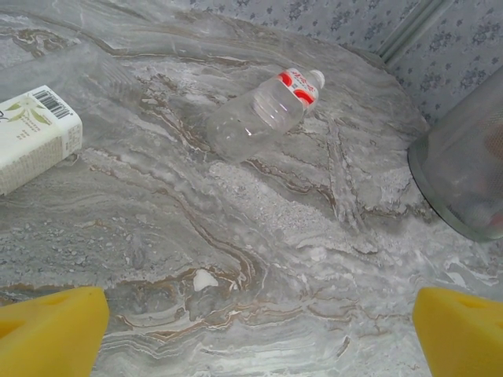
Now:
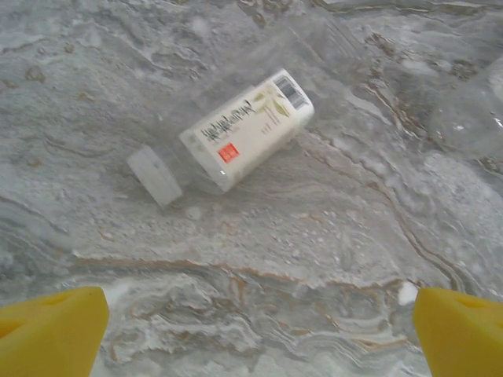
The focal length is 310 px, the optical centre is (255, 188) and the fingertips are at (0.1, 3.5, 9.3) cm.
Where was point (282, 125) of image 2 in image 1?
[42, 131]
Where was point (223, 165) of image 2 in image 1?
out of view
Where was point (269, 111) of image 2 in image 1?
[27, 120]
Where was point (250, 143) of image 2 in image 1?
[2, 148]
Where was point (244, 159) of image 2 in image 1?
out of view
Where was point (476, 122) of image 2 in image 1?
[236, 130]
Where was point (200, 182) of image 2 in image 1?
out of view
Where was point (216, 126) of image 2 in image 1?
out of view
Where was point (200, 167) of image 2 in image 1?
out of view
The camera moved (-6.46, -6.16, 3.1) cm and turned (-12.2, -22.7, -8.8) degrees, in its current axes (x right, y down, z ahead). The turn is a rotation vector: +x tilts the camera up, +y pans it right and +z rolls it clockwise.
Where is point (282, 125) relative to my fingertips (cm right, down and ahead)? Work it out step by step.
Match in image 1: (42, 131)
Lens distortion: small
Without the rotation = (42, 131) rotated by (12.2, 22.7, 8.8) degrees = (197, 53)
Parallax in x = 197 − 282 = -85 px
Pixels from centre = 197 − 255 = -58 px
Depth = (focal length × move right − pixels from centre × move ahead) / parallax = (310 × (-6.46) − (-58) × 3.1) / (-85) = (-2002.6 − (-179.8)) / (-85) = -1822.8 / (-85) = 21.4 cm
Right of the camera = (x − centre x) × depth / focal length = (282 − 255) × 21.4 / 310 = 1.9 cm
Down from the camera = (y − centre y) × depth / focal length = (125 − 188) × 21.4 / 310 = -4.3 cm
From the fingertips = (right, down, depth) − fingertips = (1.9, -4.3, 21.4) − (0.1, 3.5, 9.3) = (1.8, -7.8, 12.1) cm
If I closed now, would that point be between the fingertips? no
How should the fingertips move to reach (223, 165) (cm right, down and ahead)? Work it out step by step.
Match in image 1: out of view, so can't triangulate
Estimated depth ≈ 19.6 cm
Right of the camera = (x − centre x) × depth / focal length = (223 − 255) × 19.6 / 310 = -2.0 cm
Down from the camera = (y − centre y) × depth / focal length = (165 − 188) × 19.6 / 310 = -1.5 cm
From the fingertips = (right, down, depth) − fingertips = (-2.0, -1.5, 19.6) − (0.1, 3.5, 9.3) = (-2.1, -5.0, 10.3) cm
If I closed now, would that point be between the fingertips? no
